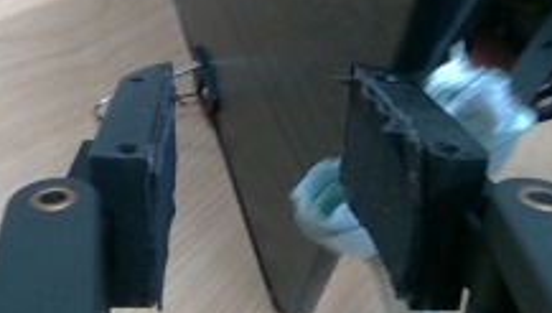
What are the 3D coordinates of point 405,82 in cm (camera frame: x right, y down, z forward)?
(2.3, -1.3, 10.2)

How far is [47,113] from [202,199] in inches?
3.90

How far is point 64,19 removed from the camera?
34.3cm

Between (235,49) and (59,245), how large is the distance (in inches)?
8.47

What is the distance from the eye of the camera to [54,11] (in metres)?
0.343

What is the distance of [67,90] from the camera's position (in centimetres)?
31.0

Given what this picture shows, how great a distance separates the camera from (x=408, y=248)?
86 mm

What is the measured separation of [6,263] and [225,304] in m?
0.224

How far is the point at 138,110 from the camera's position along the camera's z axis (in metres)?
0.089

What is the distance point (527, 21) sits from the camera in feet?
0.650

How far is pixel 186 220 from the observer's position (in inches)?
11.54

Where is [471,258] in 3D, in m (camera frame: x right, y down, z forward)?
(0.027, 0.014, 0.082)

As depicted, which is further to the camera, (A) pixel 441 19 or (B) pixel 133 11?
(B) pixel 133 11

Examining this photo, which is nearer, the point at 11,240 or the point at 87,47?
the point at 11,240

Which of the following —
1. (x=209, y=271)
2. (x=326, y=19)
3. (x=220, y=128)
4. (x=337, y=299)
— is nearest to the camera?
(x=326, y=19)

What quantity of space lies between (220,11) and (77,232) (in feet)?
0.758

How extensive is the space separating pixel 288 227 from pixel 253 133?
4.9cm

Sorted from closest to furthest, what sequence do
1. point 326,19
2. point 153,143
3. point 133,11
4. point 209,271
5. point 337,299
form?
point 153,143 < point 326,19 < point 209,271 < point 337,299 < point 133,11

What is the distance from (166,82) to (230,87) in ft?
0.608

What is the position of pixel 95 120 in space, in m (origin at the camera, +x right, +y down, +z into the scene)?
(-0.103, -0.020, 0.306)

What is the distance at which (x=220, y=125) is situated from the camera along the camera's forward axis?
326 millimetres

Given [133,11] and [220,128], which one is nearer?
[220,128]

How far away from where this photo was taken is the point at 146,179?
7.7cm
